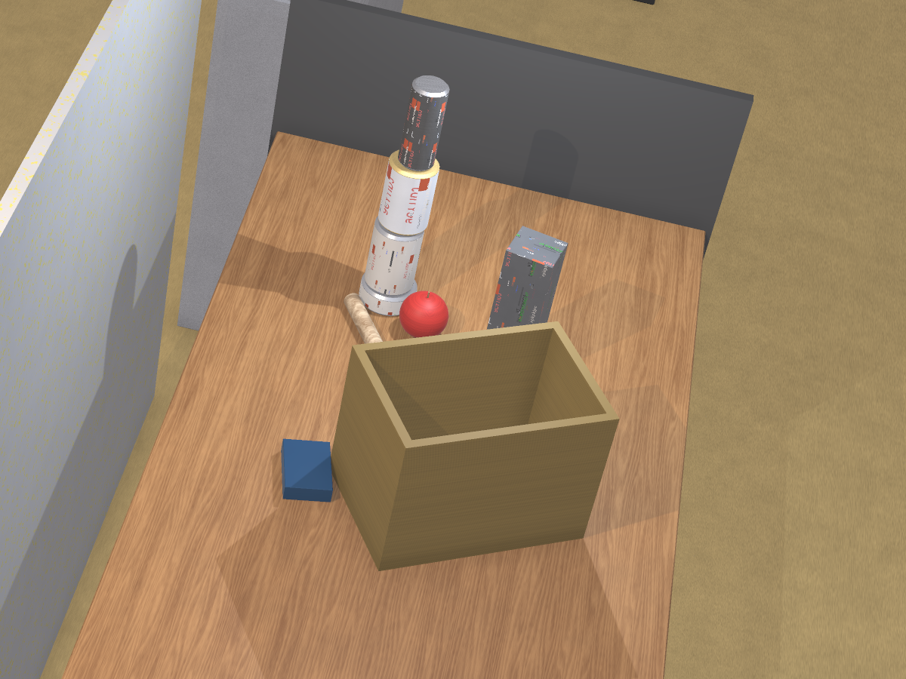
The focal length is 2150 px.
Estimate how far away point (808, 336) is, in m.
4.456
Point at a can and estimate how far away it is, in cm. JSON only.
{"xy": [423, 123], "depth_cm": 301.2}
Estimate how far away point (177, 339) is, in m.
4.093
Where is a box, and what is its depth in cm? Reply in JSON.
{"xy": [306, 470], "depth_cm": 288.9}
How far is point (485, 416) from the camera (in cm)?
296.8
